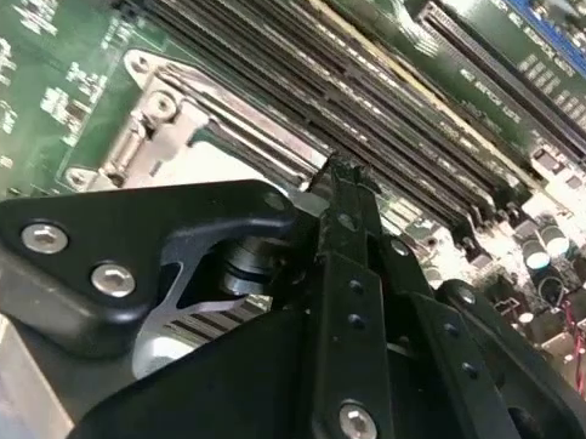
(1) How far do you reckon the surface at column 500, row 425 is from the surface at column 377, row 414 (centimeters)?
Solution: Estimated: 2.2 centimeters.
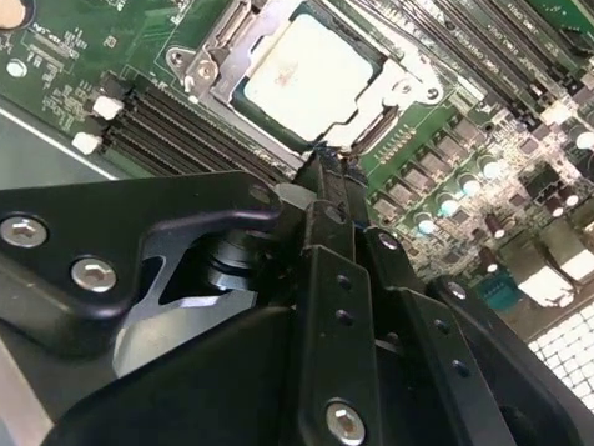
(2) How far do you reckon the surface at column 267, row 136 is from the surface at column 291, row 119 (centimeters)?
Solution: Estimated: 1.5 centimeters.
